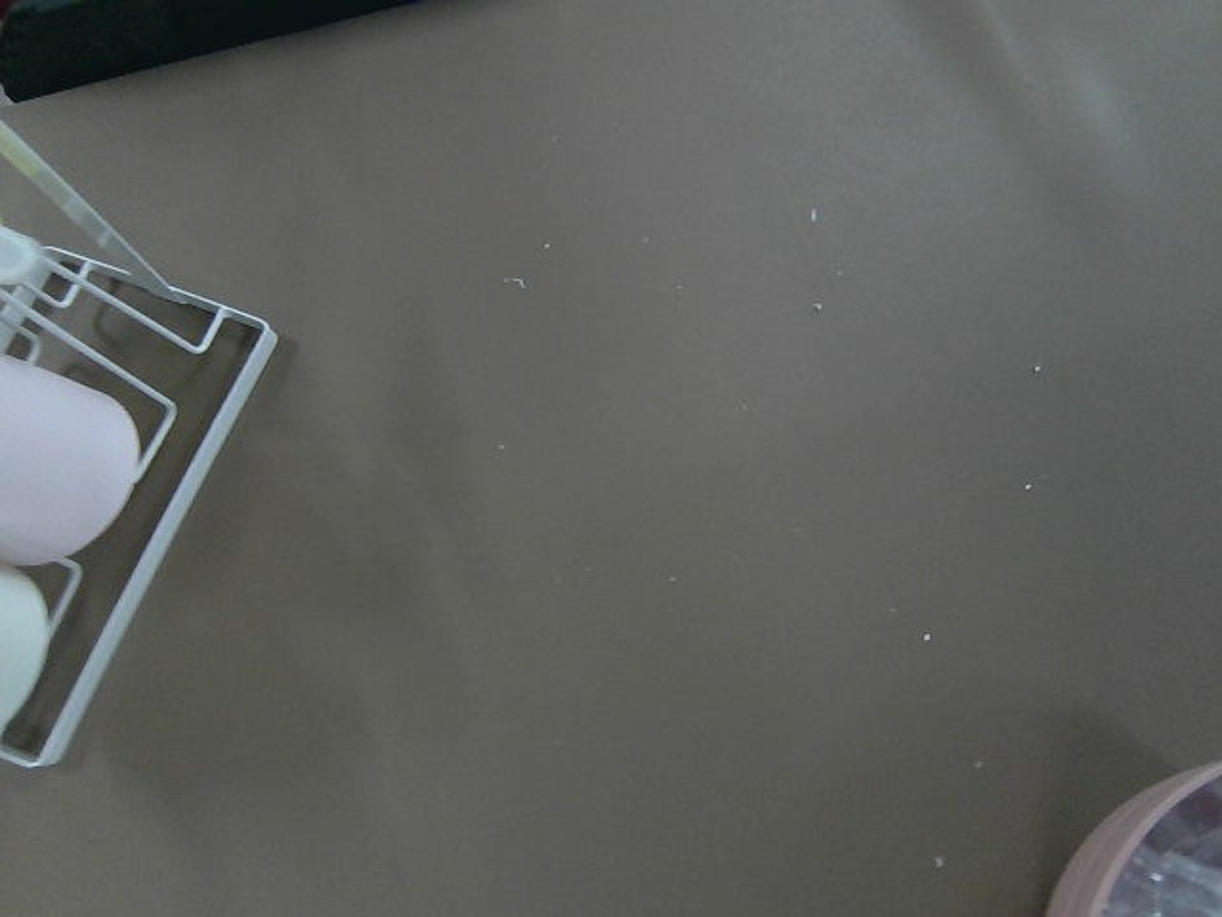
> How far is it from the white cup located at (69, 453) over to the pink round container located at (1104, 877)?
40.4 cm
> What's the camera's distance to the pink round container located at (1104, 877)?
31.5 cm
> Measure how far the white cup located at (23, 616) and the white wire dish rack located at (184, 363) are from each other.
16.8 cm
